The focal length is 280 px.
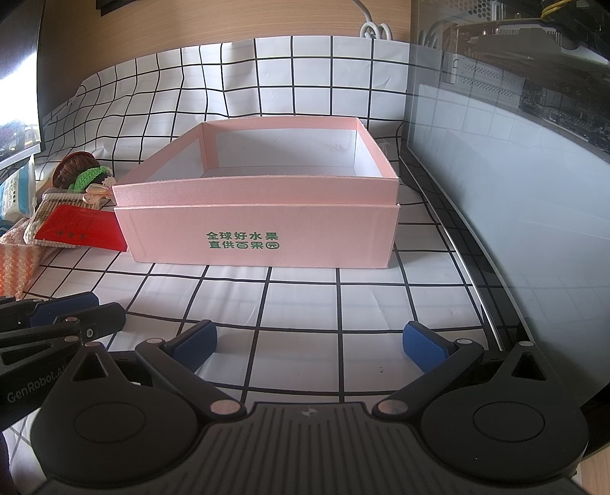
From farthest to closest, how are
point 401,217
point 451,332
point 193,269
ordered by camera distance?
point 401,217
point 193,269
point 451,332

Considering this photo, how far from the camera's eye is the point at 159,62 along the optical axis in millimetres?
311

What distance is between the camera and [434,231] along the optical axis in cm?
25.1

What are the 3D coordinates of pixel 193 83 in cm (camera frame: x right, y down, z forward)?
(-15.5, -25.4, 32.3)

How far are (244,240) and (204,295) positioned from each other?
48 mm

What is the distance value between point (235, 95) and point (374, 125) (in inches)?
7.62

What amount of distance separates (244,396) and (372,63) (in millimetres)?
361

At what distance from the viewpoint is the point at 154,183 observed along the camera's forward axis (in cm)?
17.6

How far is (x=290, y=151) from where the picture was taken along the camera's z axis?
340 mm

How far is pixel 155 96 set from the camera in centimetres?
33.9

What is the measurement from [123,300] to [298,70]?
1.055ft

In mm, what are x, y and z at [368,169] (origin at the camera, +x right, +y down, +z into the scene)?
(62, -90, 258)

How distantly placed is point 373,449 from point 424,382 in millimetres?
29

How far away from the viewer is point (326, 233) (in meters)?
0.192

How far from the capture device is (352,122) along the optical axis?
1.034 feet

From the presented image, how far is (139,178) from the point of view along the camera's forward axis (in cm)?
20.2

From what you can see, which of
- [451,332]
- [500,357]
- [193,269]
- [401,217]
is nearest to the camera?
[500,357]

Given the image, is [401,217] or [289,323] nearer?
[289,323]

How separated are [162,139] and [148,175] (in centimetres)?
20.2

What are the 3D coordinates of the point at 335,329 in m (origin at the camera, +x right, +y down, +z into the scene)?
(0.019, 0.040, 0.171)

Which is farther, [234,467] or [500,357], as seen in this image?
[500,357]

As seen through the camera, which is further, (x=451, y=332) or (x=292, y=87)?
(x=292, y=87)

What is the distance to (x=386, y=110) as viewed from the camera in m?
0.315
